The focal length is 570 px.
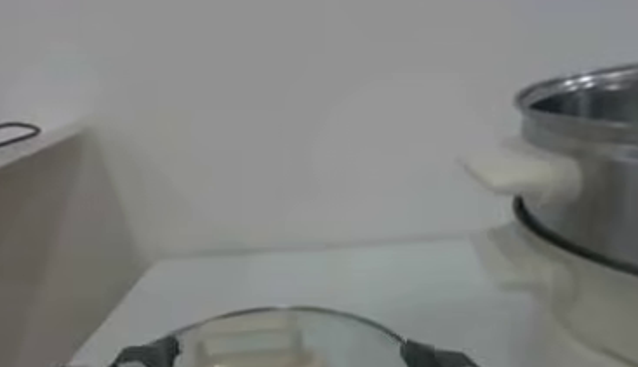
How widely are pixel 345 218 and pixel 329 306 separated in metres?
0.18

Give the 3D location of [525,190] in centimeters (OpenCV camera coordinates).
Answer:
(10.8, 0.4, 31.2)

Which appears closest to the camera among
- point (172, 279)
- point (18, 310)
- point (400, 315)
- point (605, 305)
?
point (605, 305)

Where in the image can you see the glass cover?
(266, 348)

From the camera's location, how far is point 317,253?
0.74 m

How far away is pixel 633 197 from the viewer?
289mm

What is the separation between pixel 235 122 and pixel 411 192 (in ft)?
0.79

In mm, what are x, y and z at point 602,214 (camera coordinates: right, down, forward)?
(144, 16, 303)

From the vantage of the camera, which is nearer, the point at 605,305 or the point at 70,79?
the point at 605,305

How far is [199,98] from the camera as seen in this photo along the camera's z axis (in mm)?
734

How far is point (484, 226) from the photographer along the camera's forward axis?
740 millimetres

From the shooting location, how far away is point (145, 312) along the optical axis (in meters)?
0.63

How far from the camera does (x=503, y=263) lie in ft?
1.17

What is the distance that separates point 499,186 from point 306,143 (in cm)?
43.9

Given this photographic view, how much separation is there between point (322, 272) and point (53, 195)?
0.41 meters

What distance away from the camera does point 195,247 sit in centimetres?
78.2

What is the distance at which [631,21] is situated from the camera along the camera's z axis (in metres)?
0.68

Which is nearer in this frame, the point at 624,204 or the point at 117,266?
the point at 624,204
